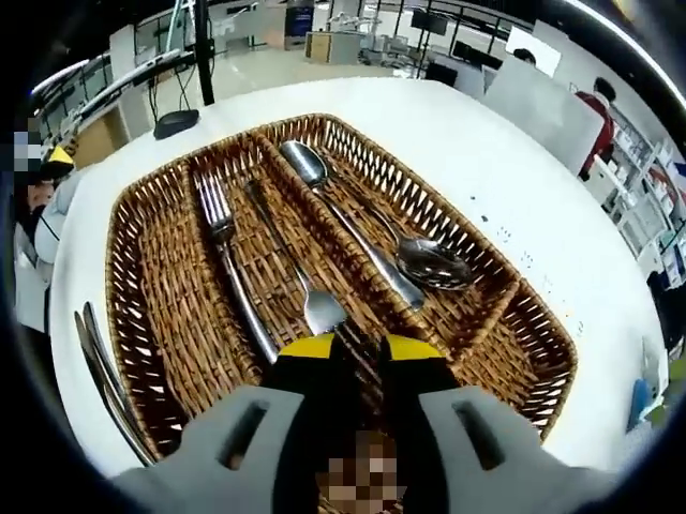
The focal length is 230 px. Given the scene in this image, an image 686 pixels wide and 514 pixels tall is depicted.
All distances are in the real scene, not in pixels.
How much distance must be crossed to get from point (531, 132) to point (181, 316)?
0.961 meters

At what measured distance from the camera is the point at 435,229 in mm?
176

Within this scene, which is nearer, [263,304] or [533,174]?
[263,304]

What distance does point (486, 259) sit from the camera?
0.479 ft

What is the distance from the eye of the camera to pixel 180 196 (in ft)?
0.572

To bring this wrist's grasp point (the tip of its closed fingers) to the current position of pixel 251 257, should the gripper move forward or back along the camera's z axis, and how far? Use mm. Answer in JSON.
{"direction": "forward", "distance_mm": 25}

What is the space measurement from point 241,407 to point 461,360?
0.308 ft

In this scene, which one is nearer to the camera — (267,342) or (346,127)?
(267,342)

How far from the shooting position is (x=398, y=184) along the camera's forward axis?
192 millimetres

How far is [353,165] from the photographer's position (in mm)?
225

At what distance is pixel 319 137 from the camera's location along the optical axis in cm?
23.5

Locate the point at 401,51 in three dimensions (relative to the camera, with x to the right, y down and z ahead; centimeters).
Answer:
(90.1, -359.0, 313.5)

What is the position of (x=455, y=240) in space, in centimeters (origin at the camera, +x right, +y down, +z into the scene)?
(7.8, 0.0, 16.4)

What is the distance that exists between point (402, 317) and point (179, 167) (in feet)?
0.722

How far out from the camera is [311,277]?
0.150 m

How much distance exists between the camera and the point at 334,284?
0.490ft

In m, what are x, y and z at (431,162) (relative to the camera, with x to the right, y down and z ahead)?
(0.107, -0.108, 0.288)

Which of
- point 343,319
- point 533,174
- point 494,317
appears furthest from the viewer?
point 533,174

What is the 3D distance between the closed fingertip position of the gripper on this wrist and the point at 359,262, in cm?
4.4

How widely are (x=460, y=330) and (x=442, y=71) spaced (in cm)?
405.0

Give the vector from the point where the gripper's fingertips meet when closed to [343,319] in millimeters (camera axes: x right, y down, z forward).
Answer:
(-18, -7, 6)

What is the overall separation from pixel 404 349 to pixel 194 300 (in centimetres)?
13.5

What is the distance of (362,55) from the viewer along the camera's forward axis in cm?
334.7

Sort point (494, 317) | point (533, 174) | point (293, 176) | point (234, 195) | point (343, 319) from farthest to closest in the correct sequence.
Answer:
point (533, 174) > point (234, 195) > point (293, 176) > point (343, 319) > point (494, 317)

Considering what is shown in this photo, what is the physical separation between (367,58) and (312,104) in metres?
4.506

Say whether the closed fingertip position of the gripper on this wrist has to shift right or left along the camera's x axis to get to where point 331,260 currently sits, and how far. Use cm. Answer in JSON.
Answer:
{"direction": "left", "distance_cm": 2.7}

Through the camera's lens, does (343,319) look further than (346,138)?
No
